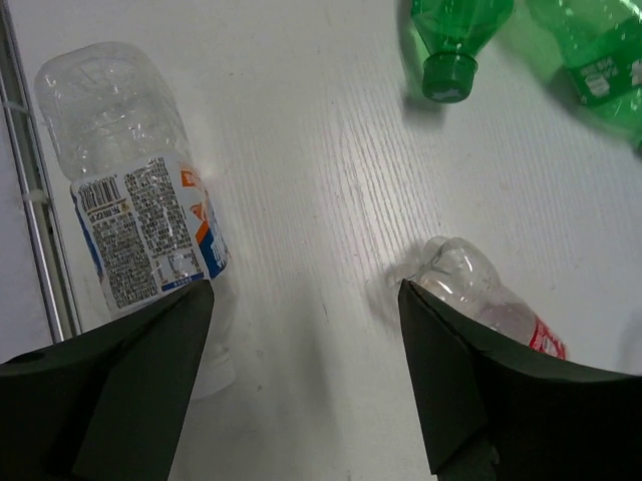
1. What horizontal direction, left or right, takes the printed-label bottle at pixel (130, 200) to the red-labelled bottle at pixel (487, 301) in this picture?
right
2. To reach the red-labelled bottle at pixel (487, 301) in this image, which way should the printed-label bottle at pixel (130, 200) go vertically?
down
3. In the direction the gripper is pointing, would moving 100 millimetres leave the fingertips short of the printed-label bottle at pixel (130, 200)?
nope
